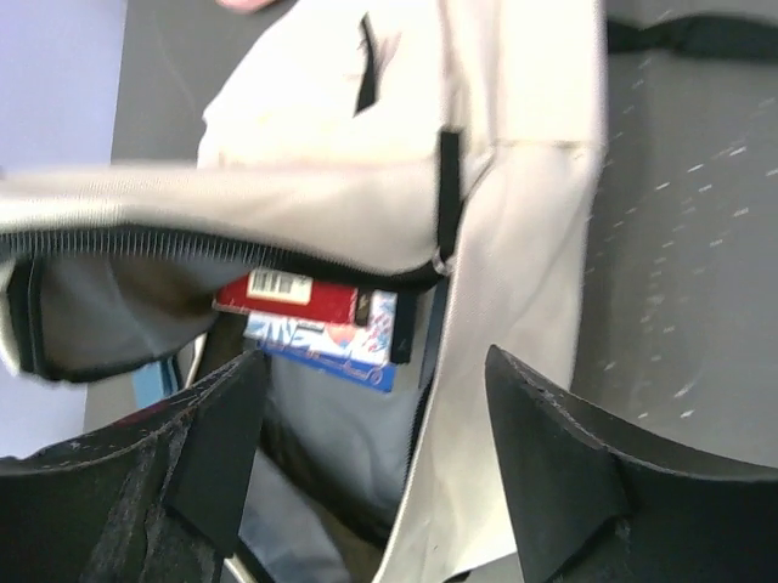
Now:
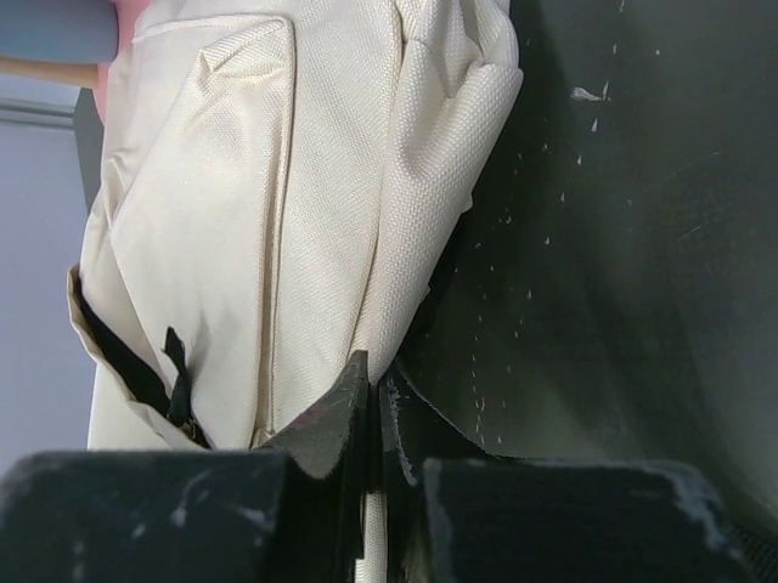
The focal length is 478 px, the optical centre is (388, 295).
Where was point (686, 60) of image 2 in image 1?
out of view
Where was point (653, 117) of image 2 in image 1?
out of view
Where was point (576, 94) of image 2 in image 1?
out of view
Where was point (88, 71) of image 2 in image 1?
out of view
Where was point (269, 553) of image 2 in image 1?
on the gripper
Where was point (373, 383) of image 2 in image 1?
on the gripper
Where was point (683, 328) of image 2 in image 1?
out of view
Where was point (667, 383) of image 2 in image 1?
out of view
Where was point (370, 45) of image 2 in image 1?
out of view
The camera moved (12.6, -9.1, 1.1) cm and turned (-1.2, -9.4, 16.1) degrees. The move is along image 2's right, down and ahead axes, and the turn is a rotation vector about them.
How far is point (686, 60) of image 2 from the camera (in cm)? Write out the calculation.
In image 1: out of view, so can't triangulate
Depth ≈ 13.1 cm
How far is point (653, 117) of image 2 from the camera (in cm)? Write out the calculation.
In image 1: out of view, so can't triangulate
Depth ≈ 13.8 cm
